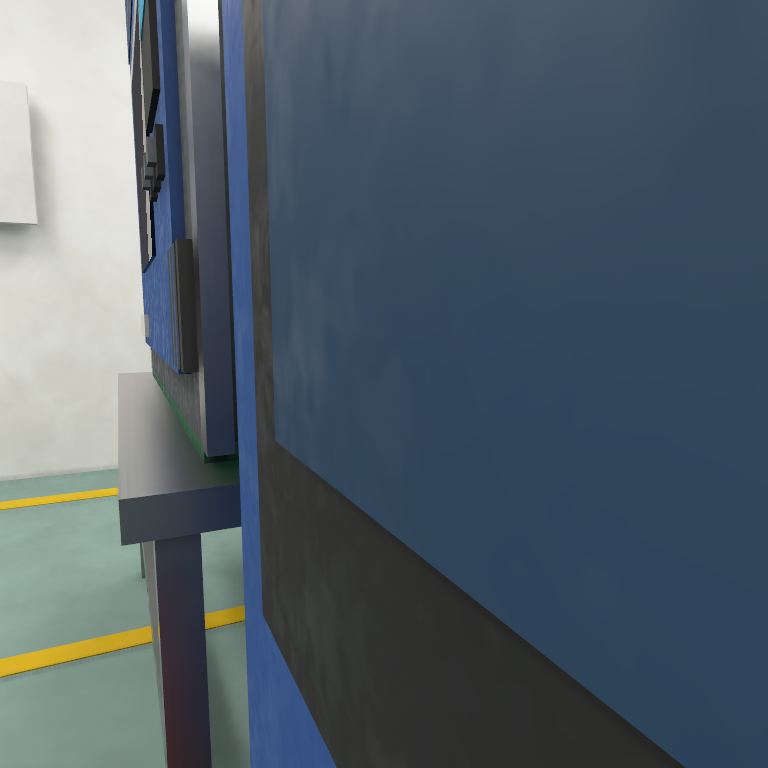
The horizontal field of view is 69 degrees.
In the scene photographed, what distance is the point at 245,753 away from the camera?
1.35 m

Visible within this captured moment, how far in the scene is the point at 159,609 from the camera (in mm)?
773

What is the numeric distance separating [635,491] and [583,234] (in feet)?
0.14

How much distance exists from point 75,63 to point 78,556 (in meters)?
3.02

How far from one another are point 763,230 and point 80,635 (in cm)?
223.8

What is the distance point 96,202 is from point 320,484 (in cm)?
405.9

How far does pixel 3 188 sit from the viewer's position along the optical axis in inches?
130.31

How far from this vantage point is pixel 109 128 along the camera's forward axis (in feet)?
11.93

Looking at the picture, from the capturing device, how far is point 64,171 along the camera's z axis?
355.7 cm

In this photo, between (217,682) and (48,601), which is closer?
(217,682)

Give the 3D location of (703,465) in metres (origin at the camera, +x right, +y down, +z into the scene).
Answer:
(0.044, 0.011, 0.078)

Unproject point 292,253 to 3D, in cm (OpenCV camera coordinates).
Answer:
(-4.1, -5.9, 25.2)

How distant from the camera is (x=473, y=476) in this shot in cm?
13.0

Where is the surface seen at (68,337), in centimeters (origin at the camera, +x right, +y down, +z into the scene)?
(-205.7, -30.3, 366.6)

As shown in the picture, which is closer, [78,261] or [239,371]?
[239,371]

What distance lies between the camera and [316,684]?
0.877 feet

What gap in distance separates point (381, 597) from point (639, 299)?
0.462ft

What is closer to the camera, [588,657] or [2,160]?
[588,657]

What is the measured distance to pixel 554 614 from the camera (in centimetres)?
10.8

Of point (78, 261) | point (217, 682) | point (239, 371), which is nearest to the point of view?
point (239, 371)

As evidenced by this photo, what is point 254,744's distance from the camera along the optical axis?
496 mm

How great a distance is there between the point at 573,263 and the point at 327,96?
0.468 ft

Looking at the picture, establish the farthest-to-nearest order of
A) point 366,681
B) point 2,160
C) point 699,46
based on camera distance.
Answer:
point 2,160, point 366,681, point 699,46
